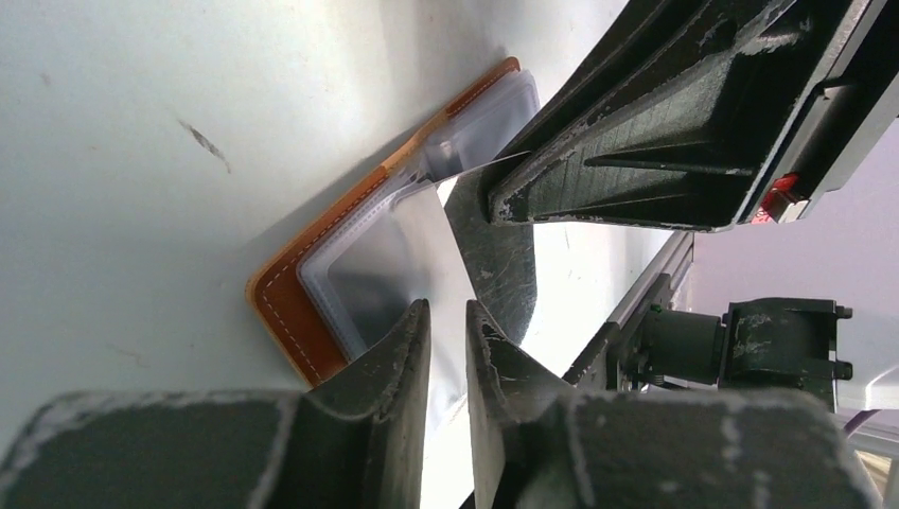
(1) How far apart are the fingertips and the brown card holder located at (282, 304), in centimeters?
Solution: 5.3 centimetres.
